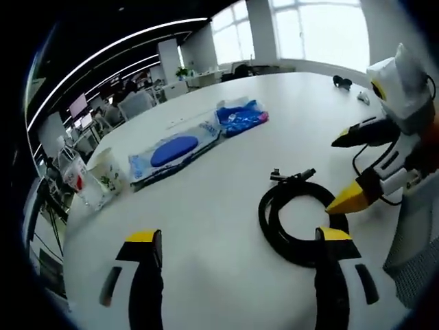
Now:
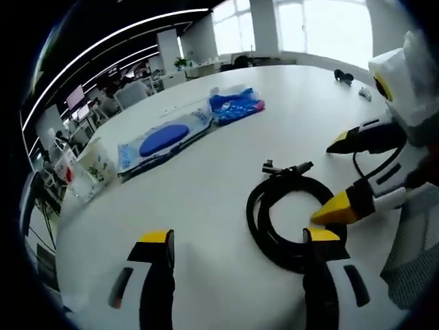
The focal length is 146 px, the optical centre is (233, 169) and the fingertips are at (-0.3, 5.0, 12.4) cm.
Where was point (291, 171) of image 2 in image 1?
[296, 178]
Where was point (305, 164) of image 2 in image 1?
[308, 171]
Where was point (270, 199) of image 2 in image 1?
[279, 202]
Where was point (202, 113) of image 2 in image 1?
[210, 125]
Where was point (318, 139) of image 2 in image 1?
[319, 145]
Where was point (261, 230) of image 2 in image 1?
[272, 230]
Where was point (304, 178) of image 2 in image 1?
[308, 183]
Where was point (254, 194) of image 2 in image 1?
[264, 199]
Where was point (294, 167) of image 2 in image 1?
[299, 174]
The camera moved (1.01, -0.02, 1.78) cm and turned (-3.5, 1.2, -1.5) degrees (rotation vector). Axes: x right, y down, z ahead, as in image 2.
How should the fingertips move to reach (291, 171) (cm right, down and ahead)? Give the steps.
In image 1: (296, 178)
Lens distortion: small
With the camera's turn undone = (296, 178) rotated by (3.5, -1.2, 1.5) degrees = (292, 171)
Disparity in x = 292 - 291 = 1 px, too small to triangulate
Depth ~ 15.9 cm
Right of the camera ~ 6.7 cm
Down from the camera ~ 0.2 cm
From the fingertips = (right, down, depth) - fingertips = (6.7, 0.2, 15.9) - (-0.3, 5.0, 12.4) = (7.0, -4.8, 3.5) cm
Between the fingers? no
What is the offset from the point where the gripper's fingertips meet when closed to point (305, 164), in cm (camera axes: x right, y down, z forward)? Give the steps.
In image 1: (308, 171)
Lens distortion: small
With the camera's turn undone = (308, 171) rotated by (3.5, -1.2, 1.5) degrees = (304, 164)
Disparity in x = 304 - 305 = -1 px, too small to triangulate
Depth ~ 15.8 cm
Right of the camera ~ 8.5 cm
Down from the camera ~ -0.6 cm
From the fingertips = (right, down, depth) - fingertips = (8.5, -0.6, 15.8) - (-0.3, 5.0, 12.4) = (8.8, -5.6, 3.4) cm
Between the fingers? no
